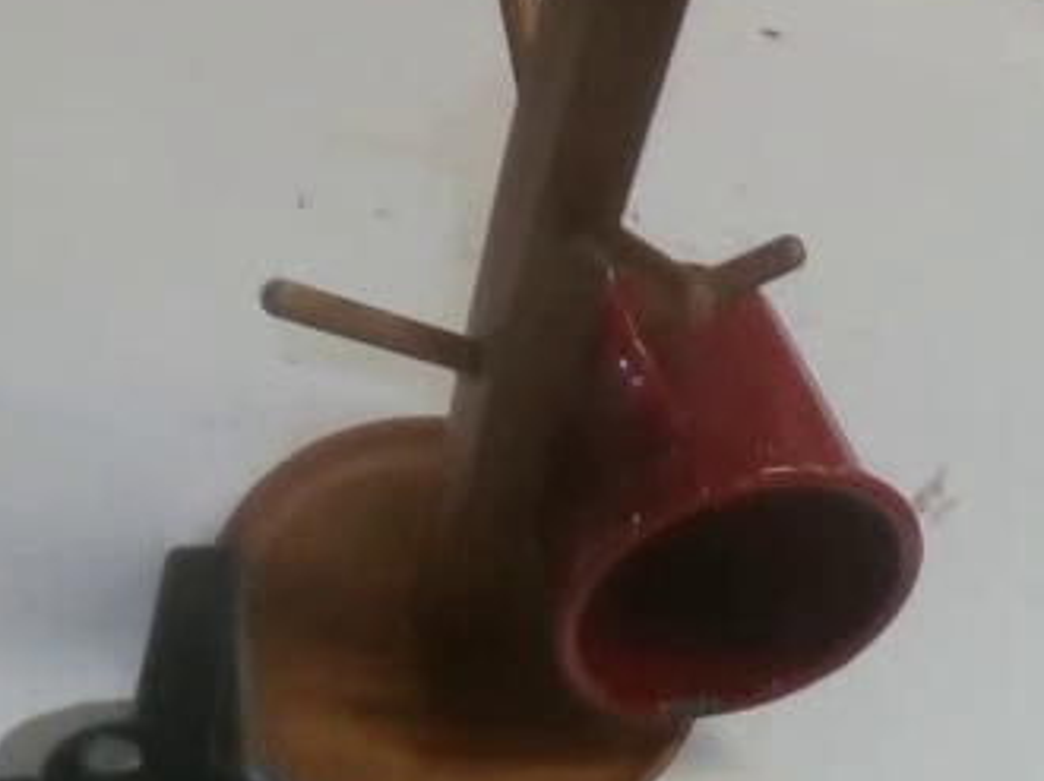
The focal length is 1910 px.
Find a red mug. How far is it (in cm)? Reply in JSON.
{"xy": [729, 545], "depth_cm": 55.9}
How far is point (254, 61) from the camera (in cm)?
75.7
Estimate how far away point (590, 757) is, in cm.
53.9
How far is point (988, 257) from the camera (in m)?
0.719
